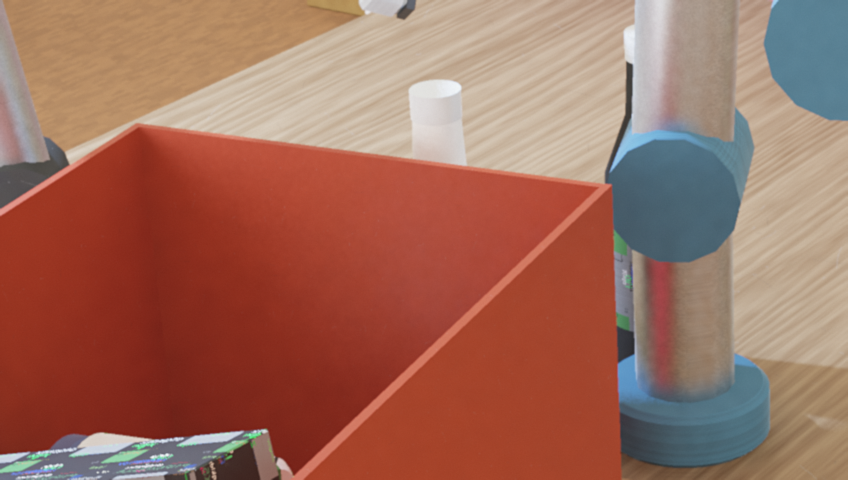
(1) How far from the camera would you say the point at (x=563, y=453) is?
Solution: 1.28 m
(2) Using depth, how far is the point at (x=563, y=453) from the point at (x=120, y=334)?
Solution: 0.30 m
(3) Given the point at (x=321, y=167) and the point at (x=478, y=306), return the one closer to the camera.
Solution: The point at (x=478, y=306)
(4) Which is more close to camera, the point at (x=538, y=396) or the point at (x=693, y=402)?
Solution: The point at (x=538, y=396)
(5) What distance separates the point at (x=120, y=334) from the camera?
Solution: 1.42 m
